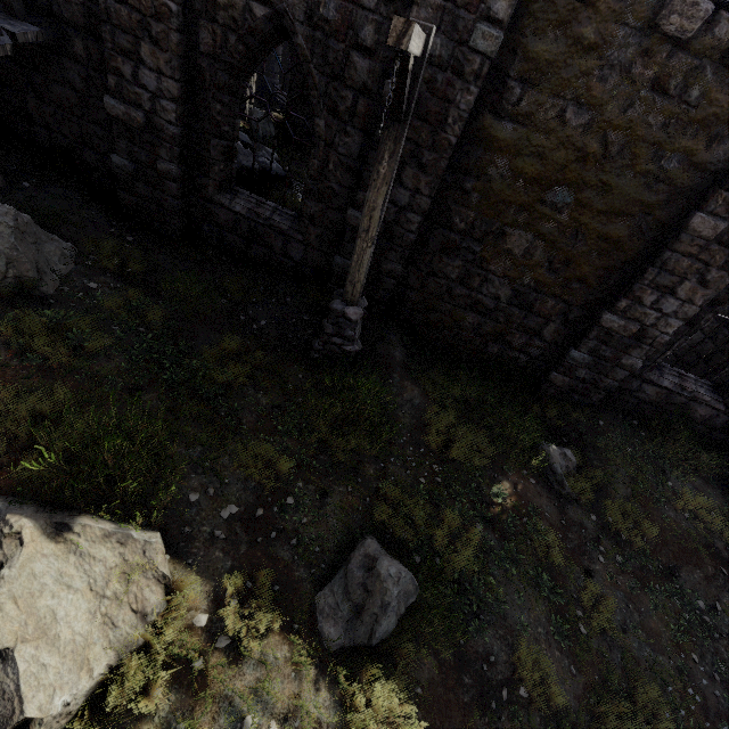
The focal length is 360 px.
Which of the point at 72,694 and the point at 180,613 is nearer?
the point at 72,694

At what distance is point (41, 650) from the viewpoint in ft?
8.14

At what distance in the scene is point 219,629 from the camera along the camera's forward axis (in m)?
3.38

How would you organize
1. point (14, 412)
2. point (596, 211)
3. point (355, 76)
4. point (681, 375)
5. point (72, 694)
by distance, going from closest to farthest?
1. point (72, 694)
2. point (14, 412)
3. point (355, 76)
4. point (596, 211)
5. point (681, 375)

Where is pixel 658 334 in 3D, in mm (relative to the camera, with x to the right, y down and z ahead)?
(5711, -586, 7070)

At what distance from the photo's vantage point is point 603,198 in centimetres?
618

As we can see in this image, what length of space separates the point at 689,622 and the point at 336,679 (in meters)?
6.00

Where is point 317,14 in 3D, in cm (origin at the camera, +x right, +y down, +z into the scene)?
(-71, -525, 546)

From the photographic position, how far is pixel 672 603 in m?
6.00

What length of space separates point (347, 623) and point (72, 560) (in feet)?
8.89

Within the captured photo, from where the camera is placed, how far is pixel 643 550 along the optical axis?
6.47 meters

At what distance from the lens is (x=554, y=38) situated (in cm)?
516

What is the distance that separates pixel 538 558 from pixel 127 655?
18.0 ft

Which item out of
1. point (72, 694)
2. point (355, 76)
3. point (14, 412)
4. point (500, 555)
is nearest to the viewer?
point (72, 694)

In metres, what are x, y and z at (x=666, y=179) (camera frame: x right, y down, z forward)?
(4.85, -2.97, 5.85)

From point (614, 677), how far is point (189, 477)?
607 cm

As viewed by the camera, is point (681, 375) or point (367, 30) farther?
point (681, 375)

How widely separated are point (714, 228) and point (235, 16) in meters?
8.27

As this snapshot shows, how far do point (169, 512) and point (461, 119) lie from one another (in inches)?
264

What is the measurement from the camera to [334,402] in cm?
564

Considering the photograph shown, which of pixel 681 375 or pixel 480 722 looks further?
pixel 681 375

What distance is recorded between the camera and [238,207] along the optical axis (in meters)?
7.55

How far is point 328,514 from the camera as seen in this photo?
16.3 ft
